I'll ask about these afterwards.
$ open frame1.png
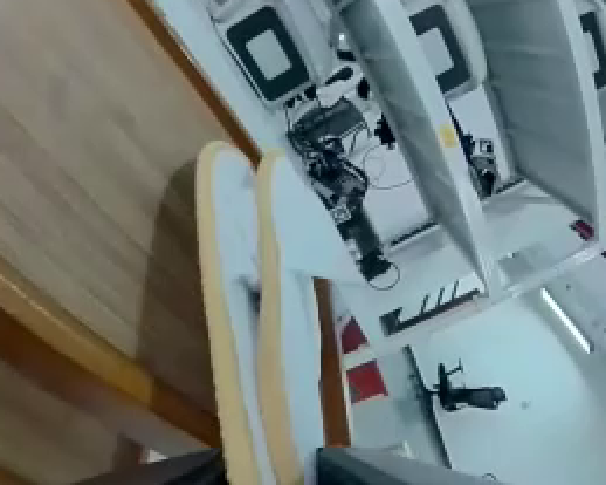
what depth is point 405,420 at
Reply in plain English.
The camera is 4.24 m from point 405,420.
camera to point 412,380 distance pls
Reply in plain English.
About 4.76 m from the camera.
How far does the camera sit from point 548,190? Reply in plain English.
1.31 m or so.
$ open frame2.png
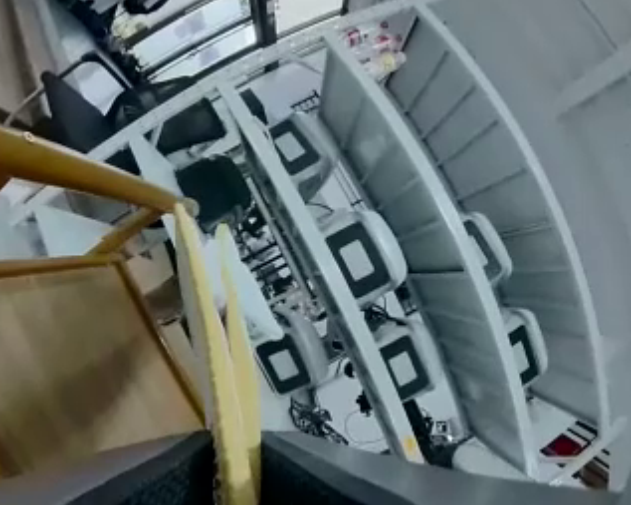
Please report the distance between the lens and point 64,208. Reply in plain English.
Somewhere near 1.28 m.
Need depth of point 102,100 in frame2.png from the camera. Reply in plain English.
Its depth is about 2.50 m.
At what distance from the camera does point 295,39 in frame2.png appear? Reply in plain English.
The depth is 0.99 m.
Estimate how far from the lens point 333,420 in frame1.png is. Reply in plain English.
It's 0.22 m away.
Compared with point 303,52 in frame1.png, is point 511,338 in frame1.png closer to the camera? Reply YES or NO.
NO.
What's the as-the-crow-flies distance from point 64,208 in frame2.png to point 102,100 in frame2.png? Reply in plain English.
About 2.00 m apart.
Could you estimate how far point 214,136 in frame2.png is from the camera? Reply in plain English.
It's about 1.42 m away.
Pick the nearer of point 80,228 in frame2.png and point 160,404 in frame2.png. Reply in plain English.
Point 160,404 in frame2.png sits closer.
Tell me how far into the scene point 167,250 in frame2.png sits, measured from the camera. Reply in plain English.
The camera is 0.96 m from point 167,250 in frame2.png.
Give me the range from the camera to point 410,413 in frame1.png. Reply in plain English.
Somewhere near 4.32 m.
